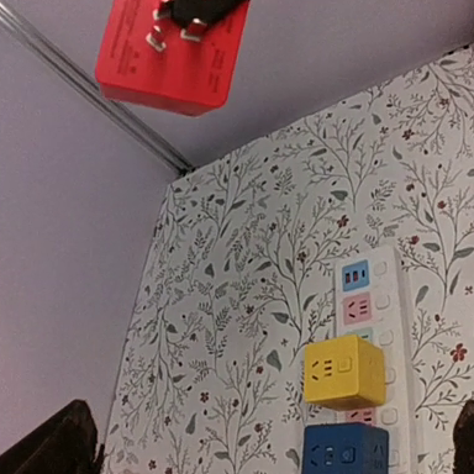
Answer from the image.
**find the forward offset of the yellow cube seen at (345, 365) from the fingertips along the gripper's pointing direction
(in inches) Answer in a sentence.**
The yellow cube seen at (345, 365) lies ahead of the gripper tips, along the gripper axis, by 8.1in.

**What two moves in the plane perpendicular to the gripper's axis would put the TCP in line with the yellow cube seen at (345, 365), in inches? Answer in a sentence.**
The in-plane displacement from the gripper axis to the yellow cube seen at (345, 365) amounts to 2.5in right and 7.3in down.

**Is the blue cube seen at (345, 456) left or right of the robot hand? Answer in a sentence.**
Horizontally, the blue cube seen at (345, 456) is offset from the gripper to the right.

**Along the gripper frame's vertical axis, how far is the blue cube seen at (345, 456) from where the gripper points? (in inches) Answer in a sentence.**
In the gripper's own frame, the vertical correction needed to align with the blue cube seen at (345, 456) is 8.9in down.

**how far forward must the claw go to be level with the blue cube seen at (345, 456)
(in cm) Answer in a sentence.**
For the fingertips to be even with the blue cube seen at (345, 456), the arm must advance 13.4cm.

